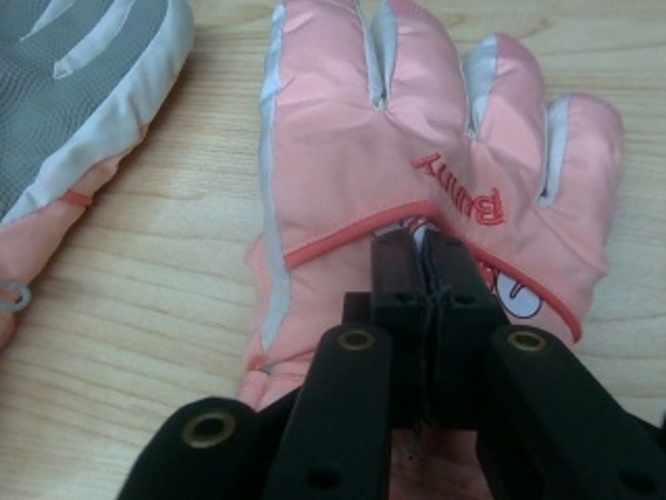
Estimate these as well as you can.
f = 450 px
> Distance between the spot at (454, 298) and the spot at (421, 84) please
A) 3 inches
B) 4 inches
A) 3 inches
> closer to camera: the spot at (535, 240) or the spot at (98, 380)?
A) the spot at (535, 240)
B) the spot at (98, 380)
A) the spot at (535, 240)
> Which one is closer to the lens, the spot at (421, 84) or the spot at (111, 165), in this image?
A) the spot at (111, 165)
B) the spot at (421, 84)
B) the spot at (421, 84)
> What is the Euclidean distance between the spot at (111, 165) and the spot at (98, 380)? A rough figure will do.
3 inches
> I want to know how far the spot at (454, 298) is from the camera.
A) 1 inch
B) 2 inches
C) 3 inches
D) 5 inches
C) 3 inches
> In the actual world, the spot at (535, 240) is how far from the spot at (608, 30)?
A) 3 inches
B) 2 inches
C) 5 inches
D) 7 inches
C) 5 inches
> am i right that the spot at (608, 30) is further from camera than the spot at (629, 380)
A) Yes
B) No
A) Yes
